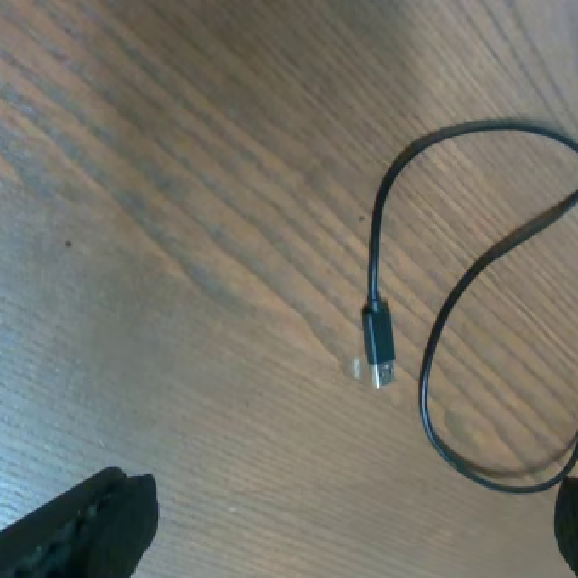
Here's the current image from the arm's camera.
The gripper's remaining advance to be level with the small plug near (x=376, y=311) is 7 in.
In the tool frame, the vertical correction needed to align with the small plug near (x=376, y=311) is 2 in down.
